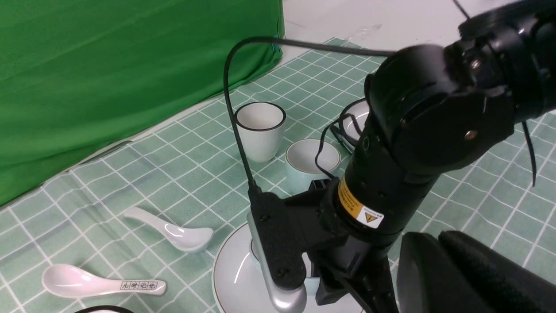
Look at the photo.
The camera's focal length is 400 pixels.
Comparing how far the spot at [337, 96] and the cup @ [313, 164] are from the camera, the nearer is the cup @ [313, 164].
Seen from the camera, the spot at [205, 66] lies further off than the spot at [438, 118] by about 533 millimeters.
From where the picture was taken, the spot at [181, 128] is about 699 millimeters away.
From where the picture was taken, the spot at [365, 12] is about 1099 millimeters away.
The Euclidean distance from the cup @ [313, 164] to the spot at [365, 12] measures 650 millimeters.
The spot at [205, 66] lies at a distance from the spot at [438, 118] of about 596 millimeters.
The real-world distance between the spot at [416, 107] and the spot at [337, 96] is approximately 567 millimeters.
